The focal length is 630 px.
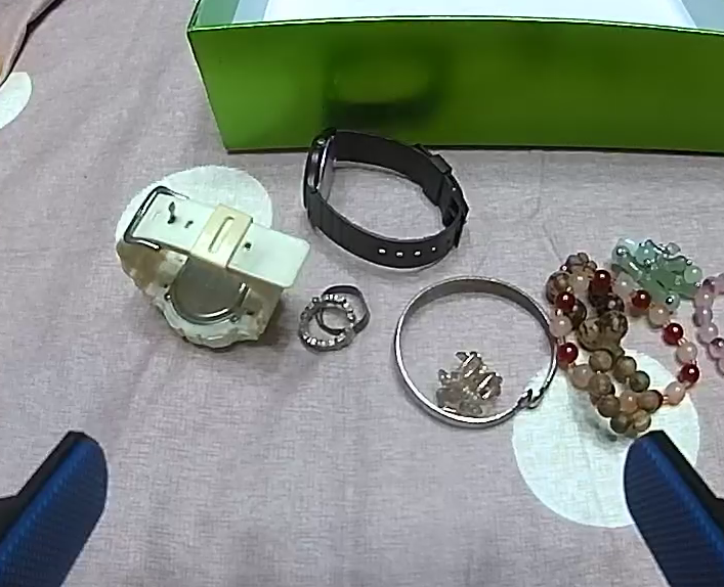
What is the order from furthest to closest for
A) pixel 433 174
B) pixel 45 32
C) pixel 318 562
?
pixel 45 32
pixel 433 174
pixel 318 562

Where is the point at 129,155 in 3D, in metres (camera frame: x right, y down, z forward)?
(-0.117, -0.068, 0.296)

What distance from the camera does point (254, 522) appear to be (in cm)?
20.3

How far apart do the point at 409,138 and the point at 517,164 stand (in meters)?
0.051

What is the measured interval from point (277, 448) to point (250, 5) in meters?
0.238

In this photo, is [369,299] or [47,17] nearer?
[369,299]

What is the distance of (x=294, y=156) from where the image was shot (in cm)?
29.0

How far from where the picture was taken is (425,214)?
266mm

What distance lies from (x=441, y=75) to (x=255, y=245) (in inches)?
4.36

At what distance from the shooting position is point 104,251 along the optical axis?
0.267 meters

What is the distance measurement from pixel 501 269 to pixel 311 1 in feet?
0.709

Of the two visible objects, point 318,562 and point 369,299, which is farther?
point 369,299

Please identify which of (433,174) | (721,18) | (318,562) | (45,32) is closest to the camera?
(318,562)

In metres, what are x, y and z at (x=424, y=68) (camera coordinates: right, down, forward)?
(0.026, -0.092, 0.244)

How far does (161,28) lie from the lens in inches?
14.03

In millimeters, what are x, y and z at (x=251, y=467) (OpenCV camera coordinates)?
(-39, 62, 214)

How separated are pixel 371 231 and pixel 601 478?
5.35 inches

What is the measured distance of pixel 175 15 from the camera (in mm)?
362

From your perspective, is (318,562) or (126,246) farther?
(126,246)

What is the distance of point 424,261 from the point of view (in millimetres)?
248

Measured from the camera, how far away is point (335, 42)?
234 millimetres

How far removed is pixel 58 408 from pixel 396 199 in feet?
0.551

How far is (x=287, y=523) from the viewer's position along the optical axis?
0.666ft
